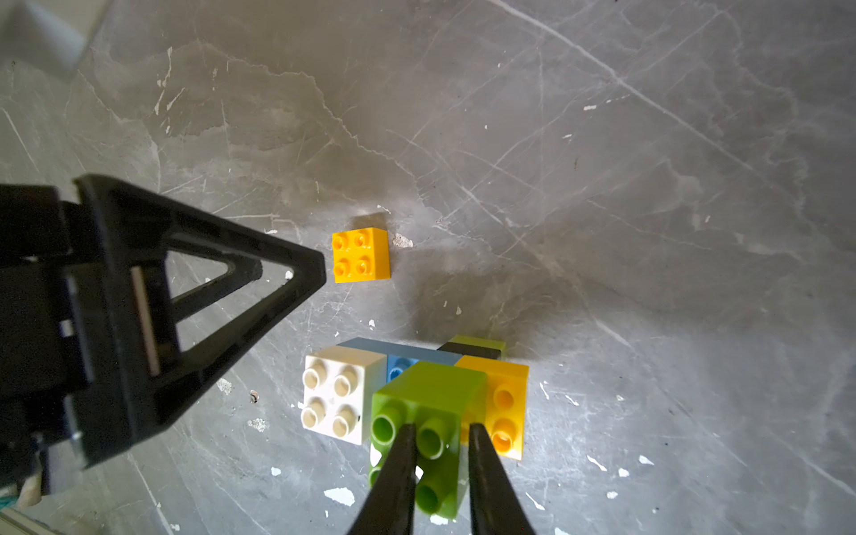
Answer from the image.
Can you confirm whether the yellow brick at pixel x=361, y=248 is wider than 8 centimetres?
no
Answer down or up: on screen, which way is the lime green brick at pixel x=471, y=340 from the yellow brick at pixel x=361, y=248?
down
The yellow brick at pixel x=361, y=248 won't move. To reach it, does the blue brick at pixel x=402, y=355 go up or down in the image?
up
